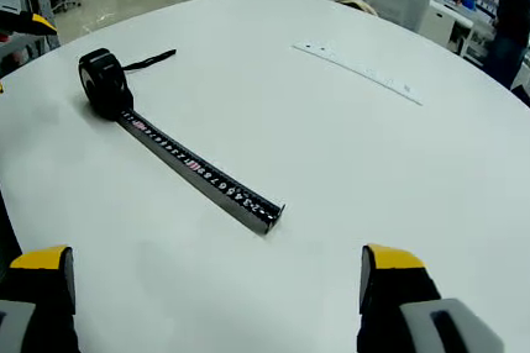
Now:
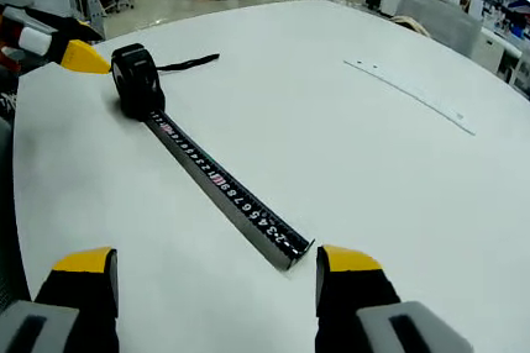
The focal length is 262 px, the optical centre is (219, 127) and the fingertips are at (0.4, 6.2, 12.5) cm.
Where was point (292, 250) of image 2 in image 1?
[267, 216]
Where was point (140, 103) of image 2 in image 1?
[111, 104]
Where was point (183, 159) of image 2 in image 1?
[159, 152]
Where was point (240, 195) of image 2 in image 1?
[215, 176]
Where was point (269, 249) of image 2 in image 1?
[248, 218]
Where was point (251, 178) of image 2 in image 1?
[221, 161]
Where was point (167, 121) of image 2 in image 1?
[138, 118]
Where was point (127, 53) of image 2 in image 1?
[95, 59]
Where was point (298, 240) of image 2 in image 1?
[270, 206]
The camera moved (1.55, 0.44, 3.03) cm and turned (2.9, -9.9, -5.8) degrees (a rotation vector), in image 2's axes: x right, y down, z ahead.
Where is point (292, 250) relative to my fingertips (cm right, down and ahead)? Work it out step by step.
Match in image 1: (267, 216)
Lens distortion: too large to triangulate
Depth: about 17.1 cm
Right of the camera: about 5.3 cm
Down from the camera: about 9.0 cm
From the fingertips = (right, down, depth) - fingertips = (5.3, 9.0, 17.1) - (0.4, 6.2, 12.5) = (4.9, 2.8, 4.6) cm
Between the fingers? no
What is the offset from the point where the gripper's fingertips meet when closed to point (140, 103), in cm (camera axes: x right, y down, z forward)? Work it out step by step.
Match in image 1: (111, 104)
Lens distortion: too large to triangulate
Depth: about 31.3 cm
Right of the camera: about -9.9 cm
Down from the camera: about -3.0 cm
From the fingertips = (right, down, depth) - fingertips = (-9.9, -3.0, 31.3) - (0.4, 6.2, 12.5) = (-10.3, -9.2, 18.8) cm
Between the fingers? no
